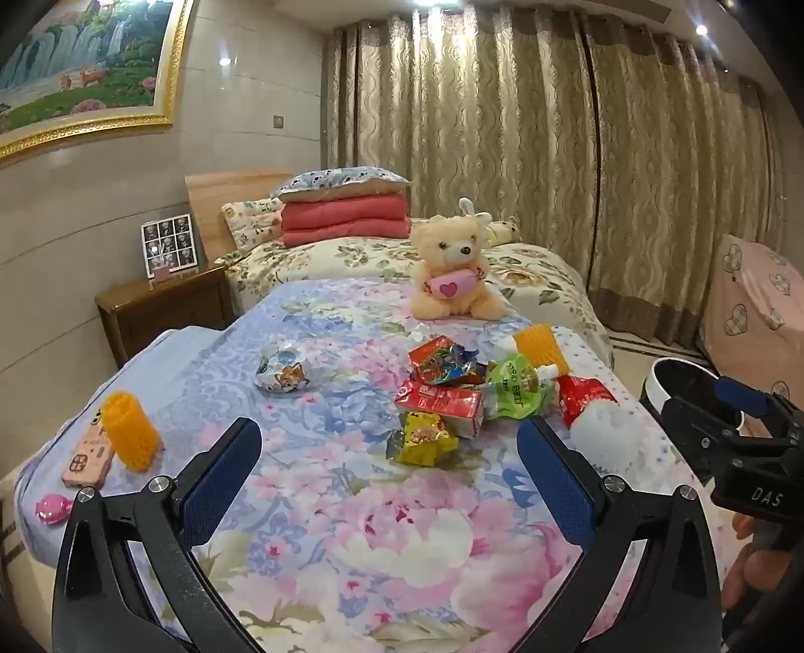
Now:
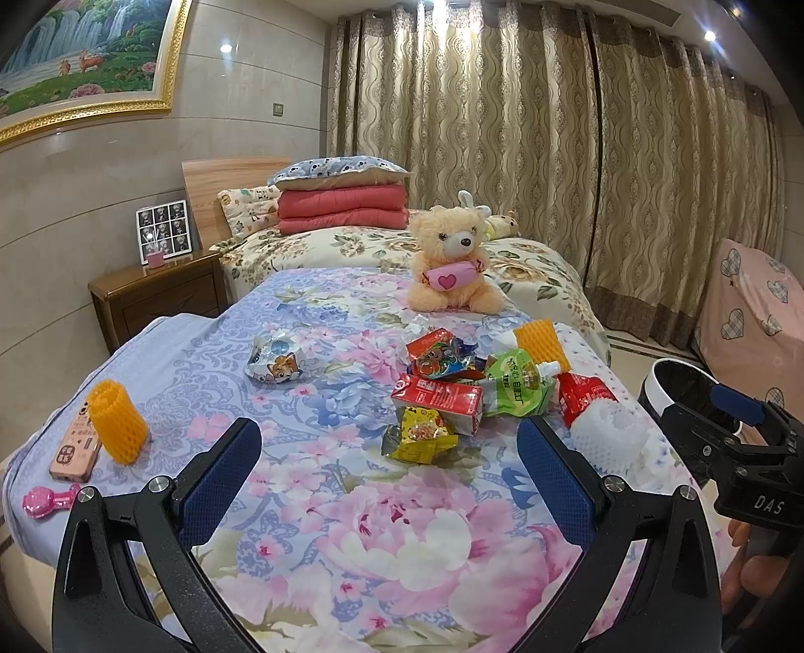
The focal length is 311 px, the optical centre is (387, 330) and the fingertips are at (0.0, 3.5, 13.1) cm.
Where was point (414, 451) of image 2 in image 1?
[417, 454]
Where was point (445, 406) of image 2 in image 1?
[447, 410]
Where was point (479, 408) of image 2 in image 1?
[479, 412]
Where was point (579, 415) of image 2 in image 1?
[578, 416]
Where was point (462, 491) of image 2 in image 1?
[463, 492]
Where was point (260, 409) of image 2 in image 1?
[268, 417]
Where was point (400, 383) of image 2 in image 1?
[403, 389]
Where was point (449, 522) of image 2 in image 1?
[451, 521]
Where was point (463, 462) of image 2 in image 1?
[465, 464]
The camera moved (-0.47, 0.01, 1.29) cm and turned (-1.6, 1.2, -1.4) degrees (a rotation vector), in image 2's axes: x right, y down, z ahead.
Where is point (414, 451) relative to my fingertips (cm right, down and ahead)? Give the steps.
In image 1: (417, 454)
Lens distortion: small
Corrected for the turn = (417, 454) rotated by (1.6, -1.2, 1.4) degrees = (407, 444)
Parallax in x = 407 - 414 = -7 px, too small to triangulate
Estimated depth ~ 25.3 cm
Right of the camera ~ 2.4 cm
Down from the camera ~ 10.5 cm
Offset = (right, down, depth) - fingertips = (2.4, 10.5, 25.3) - (0.0, 3.5, 13.1) = (2.4, 7.0, 12.2) cm
Between the fingers? no
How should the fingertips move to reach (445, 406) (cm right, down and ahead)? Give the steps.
In image 1: (447, 410)
Lens distortion: small
Corrected for the turn = (447, 410) rotated by (1.6, -1.2, 1.4) degrees = (438, 402)
Parallax in x = 438 - 445 = -7 px, too small to triangulate
Estimated depth ~ 27.3 cm
Right of the camera ~ 5.4 cm
Down from the camera ~ 6.9 cm
Offset = (right, down, depth) - fingertips = (5.4, 6.9, 27.3) - (0.0, 3.5, 13.1) = (5.4, 3.4, 14.2) cm
Between the fingers? no
